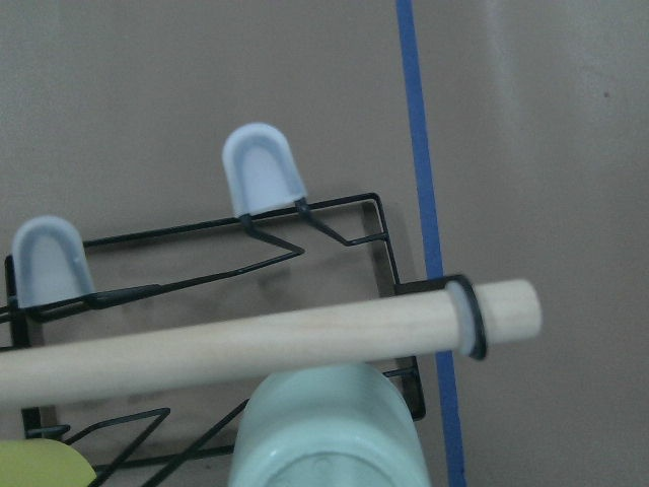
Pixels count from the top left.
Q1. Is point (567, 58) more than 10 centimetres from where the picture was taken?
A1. yep

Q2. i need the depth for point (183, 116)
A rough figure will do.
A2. about 30 centimetres

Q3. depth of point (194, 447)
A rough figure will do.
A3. about 28 centimetres

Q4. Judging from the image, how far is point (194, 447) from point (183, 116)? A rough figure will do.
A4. about 20 centimetres

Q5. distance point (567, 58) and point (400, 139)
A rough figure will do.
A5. about 12 centimetres

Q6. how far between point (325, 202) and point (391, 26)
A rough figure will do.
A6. about 12 centimetres

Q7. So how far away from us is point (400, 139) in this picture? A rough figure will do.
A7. about 30 centimetres

